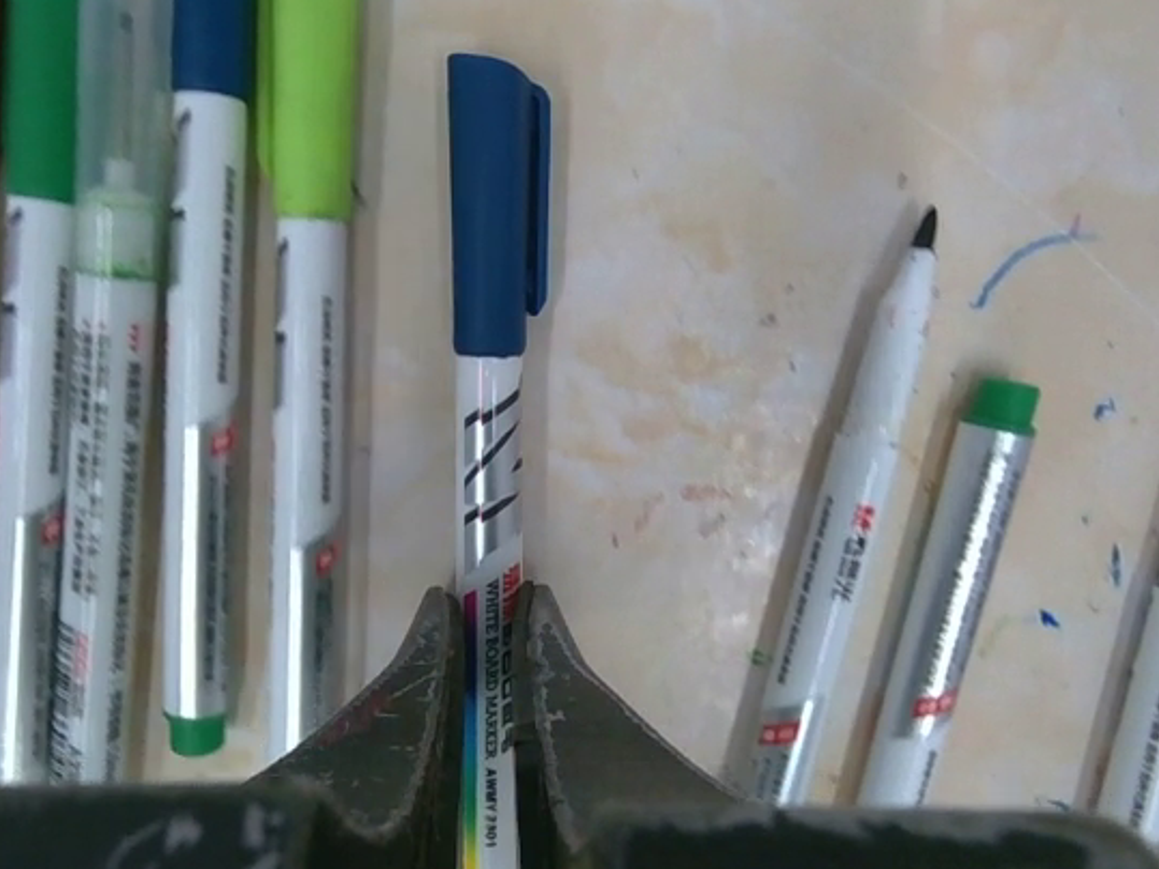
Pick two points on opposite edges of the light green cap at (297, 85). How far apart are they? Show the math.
Physical size ≈ 1.4 cm
Edge pixels: (259, 84), (356, 87)
Size in the image = sqrt((356 - 259)^2 + (87 - 84)^2) = 97 px
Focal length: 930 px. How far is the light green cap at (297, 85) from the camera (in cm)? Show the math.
Depth = focal length * physical size / size in the image = 930 * 1.4 / 97 = 13.4 cm
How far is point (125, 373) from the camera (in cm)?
13.3
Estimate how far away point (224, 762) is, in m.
0.157
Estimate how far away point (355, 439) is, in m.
0.147
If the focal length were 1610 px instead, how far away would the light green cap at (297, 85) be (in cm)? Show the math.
Depth = focal length * physical size / size in the image = 1610 * 1.4 / 97 = 23.2 cm
